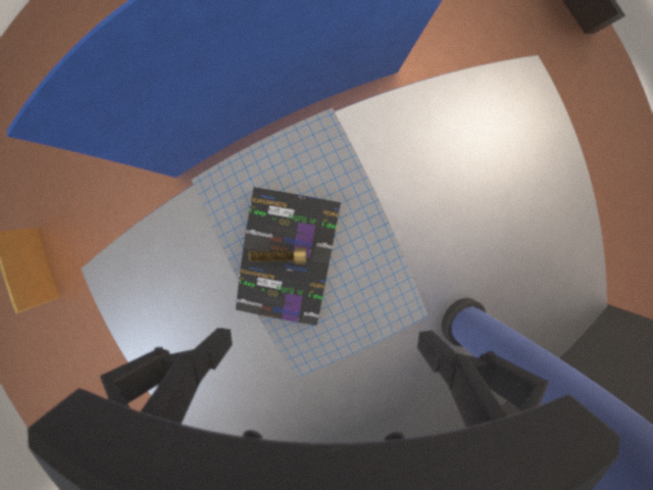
**Question:** Of point (x=308, y=72) and the bolt near (x=280, y=255), which sits deeper in the scene?
a) the bolt near (x=280, y=255) b) point (x=308, y=72)
**Answer:** b

**Question:** How far off is point (x=490, y=160) from whoever took this picture?
a) 41.3 cm b) 119.6 cm c) 70.2 cm d) 203.6 cm
**Answer:** a

**Question:** Let me check the distance from the bolt near (x=280, y=255) to the book near (x=285, y=233).
a) 2.5 cm b) 1.7 cm c) 3.7 cm
**Answer:** c

**Question:** what is distance of the book near (x=285, y=233) to the camera
a) 113.0 cm b) 56.0 cm c) 79.6 cm d) 39.5 cm
**Answer:** d

**Question:** Please determine how far apart point (x=308, y=72) and point (x=490, y=160) are.
a) 36.6 cm b) 69.7 cm
**Answer:** b

